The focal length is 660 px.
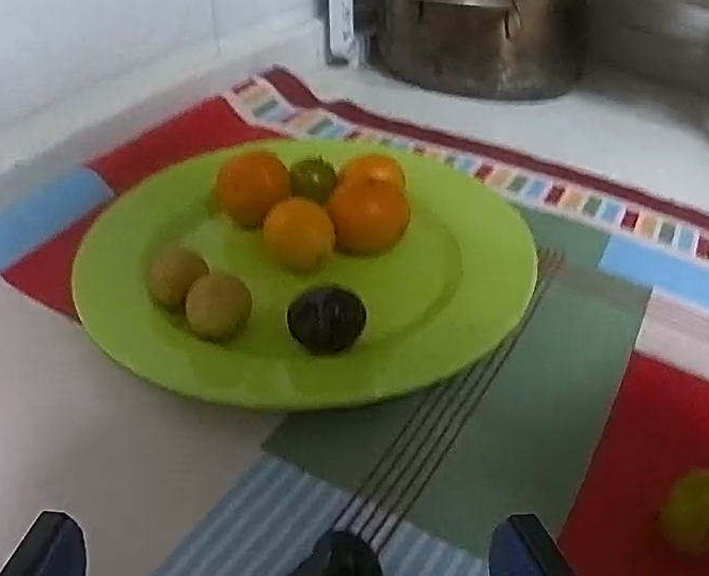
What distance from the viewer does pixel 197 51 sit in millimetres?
459

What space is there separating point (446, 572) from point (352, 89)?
0.428 metres

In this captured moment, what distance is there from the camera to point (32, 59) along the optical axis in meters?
0.343

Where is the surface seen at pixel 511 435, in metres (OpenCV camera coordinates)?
(0.060, 0.055, 0.240)

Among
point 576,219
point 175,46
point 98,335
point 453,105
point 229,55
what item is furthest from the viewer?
point 453,105

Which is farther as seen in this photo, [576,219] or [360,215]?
[576,219]

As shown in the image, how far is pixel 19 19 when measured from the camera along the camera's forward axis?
1.065 ft

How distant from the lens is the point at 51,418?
243 mm

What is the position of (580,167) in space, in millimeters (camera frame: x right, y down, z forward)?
(156, -84, 429)

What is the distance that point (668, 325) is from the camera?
29.4cm

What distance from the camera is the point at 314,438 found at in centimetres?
23.9

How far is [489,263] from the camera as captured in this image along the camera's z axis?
12.14 inches

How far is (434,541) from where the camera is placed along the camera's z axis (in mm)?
204

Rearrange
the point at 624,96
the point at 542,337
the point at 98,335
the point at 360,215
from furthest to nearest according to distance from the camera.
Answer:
the point at 624,96 → the point at 360,215 → the point at 542,337 → the point at 98,335

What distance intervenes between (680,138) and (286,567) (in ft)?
1.528

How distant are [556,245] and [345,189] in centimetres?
12.1

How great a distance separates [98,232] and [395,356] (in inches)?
6.60

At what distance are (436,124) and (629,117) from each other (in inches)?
7.05

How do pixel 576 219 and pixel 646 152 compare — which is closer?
pixel 576 219

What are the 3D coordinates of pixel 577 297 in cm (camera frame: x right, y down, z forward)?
(11.0, 0.3, 31.0)

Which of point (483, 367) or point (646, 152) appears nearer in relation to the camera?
point (483, 367)

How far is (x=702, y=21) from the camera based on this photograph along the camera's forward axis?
565 millimetres

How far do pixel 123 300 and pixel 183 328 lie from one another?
0.107 ft
